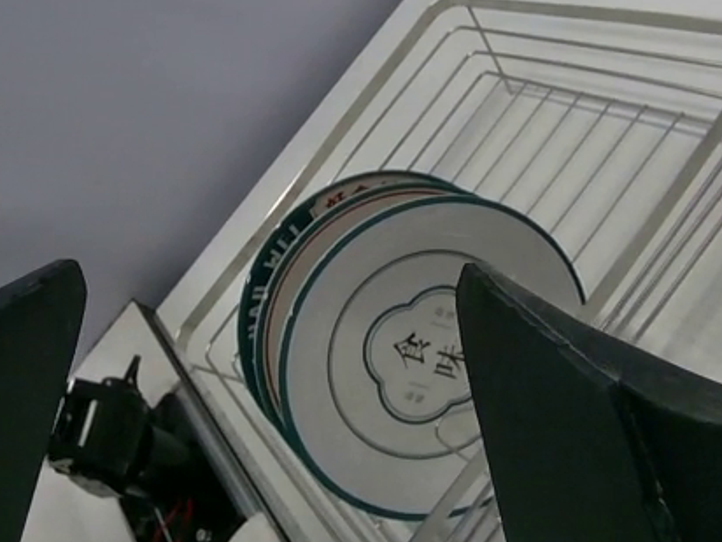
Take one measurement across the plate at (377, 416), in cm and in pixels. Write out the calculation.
Actual span ≈ 18.8 cm
Edge pixels: (313, 471), (504, 207)
Apparent span = √((504 − 313)² + (471 − 207)²) = 326 px
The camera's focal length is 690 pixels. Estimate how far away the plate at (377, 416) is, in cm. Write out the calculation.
Distance = focal length × actual span / apparent span = 690 × 18.8 / 326 = 39.8 cm
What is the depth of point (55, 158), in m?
0.802
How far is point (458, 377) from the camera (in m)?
0.419
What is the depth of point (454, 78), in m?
0.725
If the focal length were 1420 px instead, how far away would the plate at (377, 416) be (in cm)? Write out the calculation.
Distance = focal length × actual span / apparent span = 1420 × 18.8 / 326 = 81.9 cm
